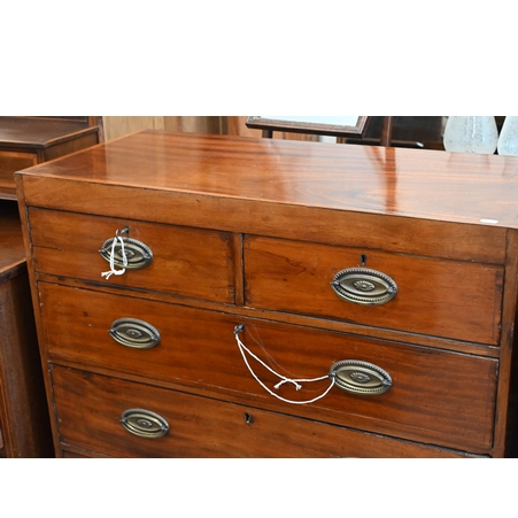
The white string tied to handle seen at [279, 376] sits 2.42 meters from the camera.
